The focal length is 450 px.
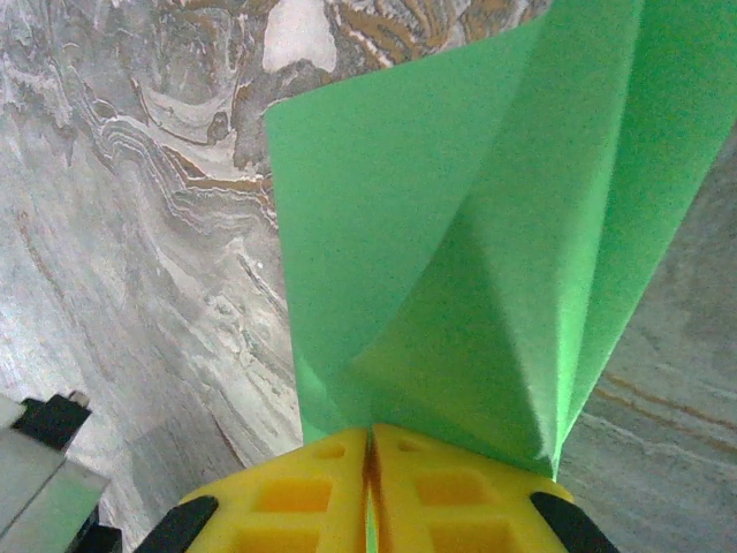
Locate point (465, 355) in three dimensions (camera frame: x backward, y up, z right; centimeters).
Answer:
(-7.6, -1.3, 1.6)

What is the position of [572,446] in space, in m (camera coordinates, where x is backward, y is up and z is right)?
(-0.068, -0.026, 0.031)

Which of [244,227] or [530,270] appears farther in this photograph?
[244,227]

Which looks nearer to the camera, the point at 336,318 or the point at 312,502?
the point at 312,502

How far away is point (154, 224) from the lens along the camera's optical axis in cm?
14.0

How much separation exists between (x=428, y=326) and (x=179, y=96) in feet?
0.302

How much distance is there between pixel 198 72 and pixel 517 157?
0.282 ft

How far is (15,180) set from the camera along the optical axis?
8.81 inches

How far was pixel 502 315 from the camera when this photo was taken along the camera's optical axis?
2.77 inches

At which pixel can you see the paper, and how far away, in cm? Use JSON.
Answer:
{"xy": [461, 242], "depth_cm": 7.2}

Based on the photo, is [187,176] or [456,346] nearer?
[456,346]

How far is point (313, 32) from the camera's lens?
8.6cm

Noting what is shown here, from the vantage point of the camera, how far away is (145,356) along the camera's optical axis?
162 mm

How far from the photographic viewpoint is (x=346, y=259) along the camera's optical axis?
90 mm

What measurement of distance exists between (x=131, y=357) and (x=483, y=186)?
6.08 inches

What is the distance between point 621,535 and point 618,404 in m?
0.021

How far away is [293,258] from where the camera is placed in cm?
10.1

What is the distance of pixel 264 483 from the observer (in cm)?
6.8
